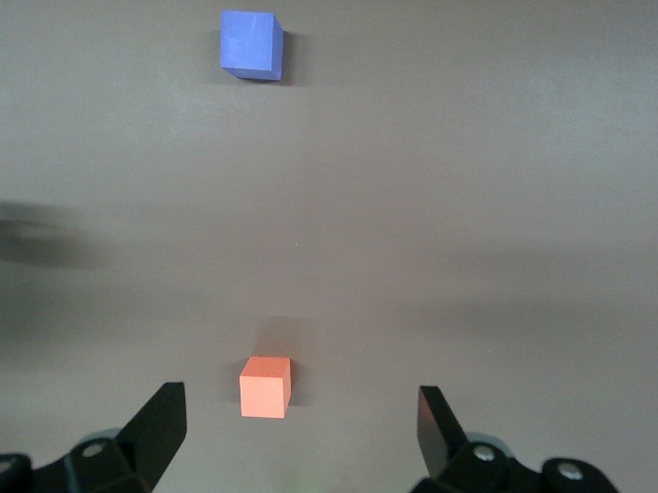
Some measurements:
gap fingertips the blue block at (252, 35) ... 16.5 inches.
fingertip-to-orange block at (265, 375) lateral offset ... Left 3.1 inches.
remaining end effector advance to the orange block at (265, 375) ... 14.7 inches.
